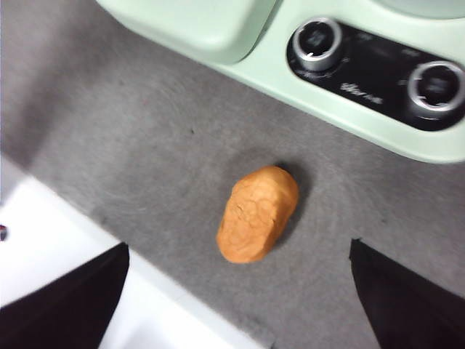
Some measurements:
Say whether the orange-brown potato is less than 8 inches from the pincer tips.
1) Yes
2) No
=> 1
